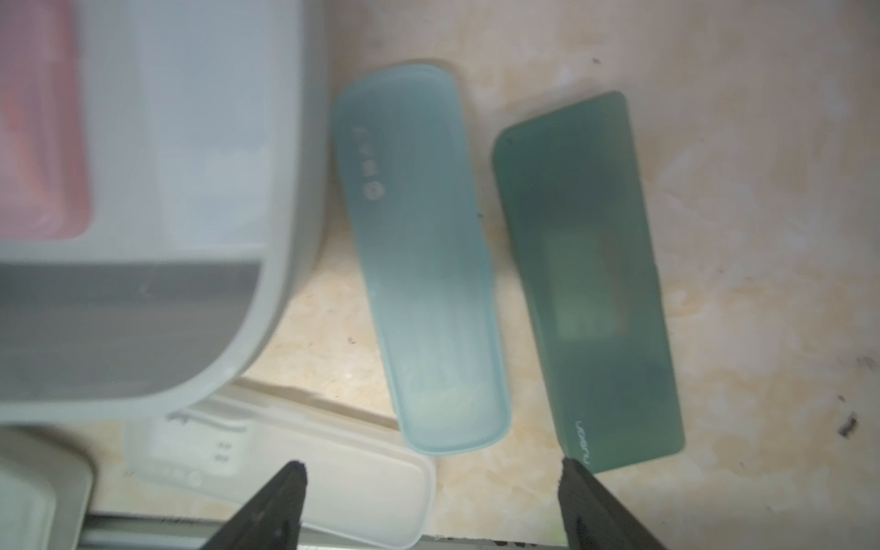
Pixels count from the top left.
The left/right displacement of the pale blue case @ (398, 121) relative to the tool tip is 2.1 centimeters left.
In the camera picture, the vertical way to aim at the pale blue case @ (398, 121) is up.
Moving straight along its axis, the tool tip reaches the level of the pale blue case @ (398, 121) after 12.6 centimeters.
